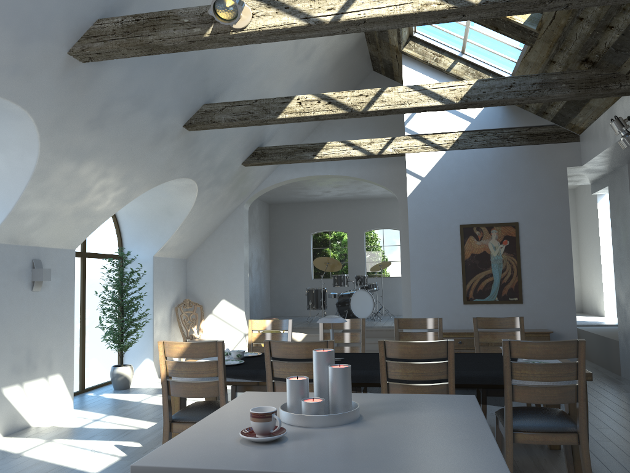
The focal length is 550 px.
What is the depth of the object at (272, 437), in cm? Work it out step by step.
Endpoints: (239, 432), (286, 432)
True size ≈ 14.9 cm
Size in pixels = 286 - 239 = 47 px
Depth = focal length * true size / size in pixels = 550 * 14.9 / 47 = 174.4 cm
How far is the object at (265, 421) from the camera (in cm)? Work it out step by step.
Endpoints: (250, 421), (280, 421)
True size ≈ 9.6 cm
Size in pixels = 280 - 250 = 30 px
Depth = focal length * true size / size in pixels = 550 * 9.6 / 30 = 176.0 cm
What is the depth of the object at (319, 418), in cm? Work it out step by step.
Endpoints: (279, 416), (359, 414)
True size ≈ 30.0 cm
Size in pixels = sqrt((359 - 279)^2 + (416 - 414)^2) = 80 px
Depth = focal length * true size / size in pixels = 550 * 30.0 / 80 = 206.2 cm
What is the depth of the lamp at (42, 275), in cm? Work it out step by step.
Endpoints: (38, 259), (38, 291)
True size ≈ 33.2 cm
Size in pixels = 291 - 259 = 32 px
Depth = focal length * true size / size in pixels = 550 * 33.2 / 32 = 570.6 cm
